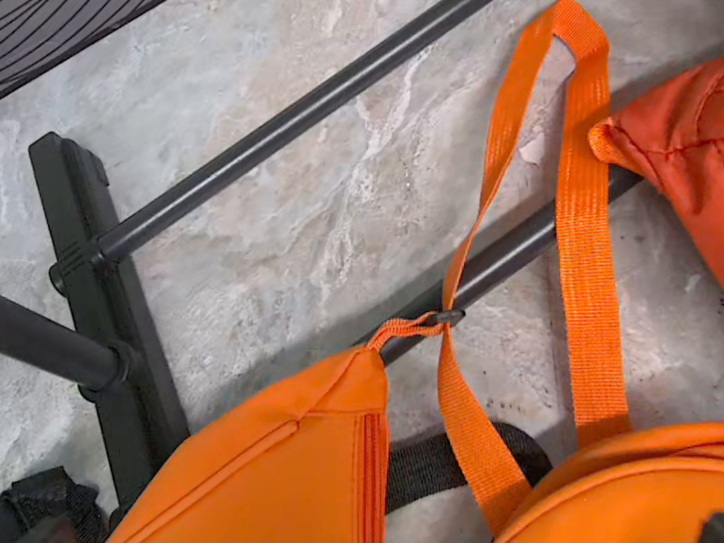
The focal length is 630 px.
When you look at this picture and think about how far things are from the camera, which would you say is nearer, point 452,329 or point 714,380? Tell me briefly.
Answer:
Point 714,380 is the nearer one.
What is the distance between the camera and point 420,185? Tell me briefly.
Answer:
The camera is 391 mm from point 420,185.
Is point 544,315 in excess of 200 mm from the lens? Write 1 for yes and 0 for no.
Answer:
1
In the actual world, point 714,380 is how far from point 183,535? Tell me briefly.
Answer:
Looks like 251 mm.
